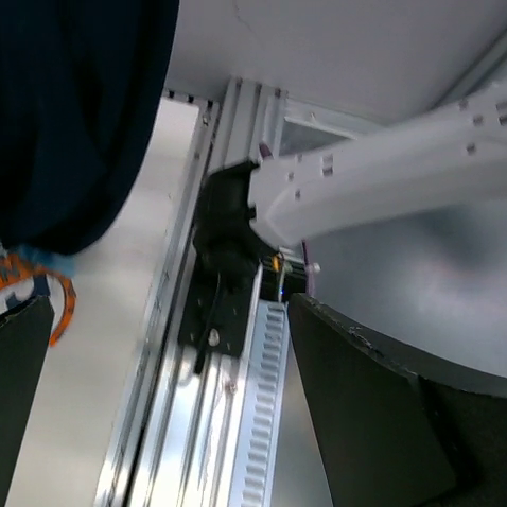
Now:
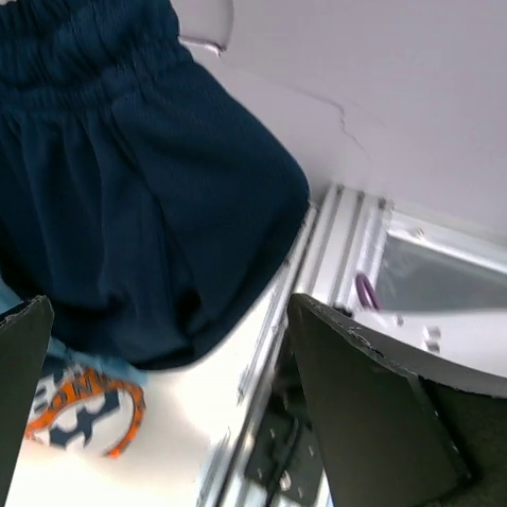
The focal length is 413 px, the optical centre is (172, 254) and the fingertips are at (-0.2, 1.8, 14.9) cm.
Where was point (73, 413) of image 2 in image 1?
[3, 300]
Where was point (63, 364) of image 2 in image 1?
out of view
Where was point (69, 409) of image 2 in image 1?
out of view
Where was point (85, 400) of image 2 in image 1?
[13, 286]
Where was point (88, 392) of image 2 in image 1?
[16, 277]
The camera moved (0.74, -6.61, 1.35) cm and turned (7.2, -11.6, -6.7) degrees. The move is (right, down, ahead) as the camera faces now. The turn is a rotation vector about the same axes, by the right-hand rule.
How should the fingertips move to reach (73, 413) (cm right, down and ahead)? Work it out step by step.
Same point in image 1: (3, 300)
Lens distortion: small
Without the rotation = (3, 300) rotated by (-7.2, 11.6, 6.7) degrees = (85, 335)
Disparity in y = 335 - 413 = -78 px
Pixels from centre = 335 - 254 = 81 px
Depth = (focal length * move down - pixels from centre * move ahead) / disparity = (413 * (-6.61) - 81 * 1.35) / (-78) = (-2729.93 - 109.35) / (-78) = -2839.28 / (-78) = 36.4 cm
Right of the camera: about -8.7 cm
Down from the camera: about 14.2 cm
Offset = (right, down, depth) - fingertips = (-8.7, 14.2, 36.4) - (-0.2, 1.8, 14.9) = (-8.5, 12.4, 21.5) cm
Is that point where the fingertips would close? no
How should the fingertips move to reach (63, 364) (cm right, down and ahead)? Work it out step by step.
Same point in image 1: out of view, so can't triangulate
Depth by eye: about 33.2 cm
Right of the camera = (x - centre x) * depth / focal length = (63 - 172) * 33.2 / 413 = -8.8 cm
Down from the camera = (y - centre y) * depth / focal length = (364 - 254) * 33.2 / 413 = 8.8 cm
Offset = (right, down, depth) - fingertips = (-8.8, 8.8, 33.2) - (-0.2, 1.8, 14.9) = (-8.6, 7.0, 18.3) cm
Is that point where the fingertips would close? no
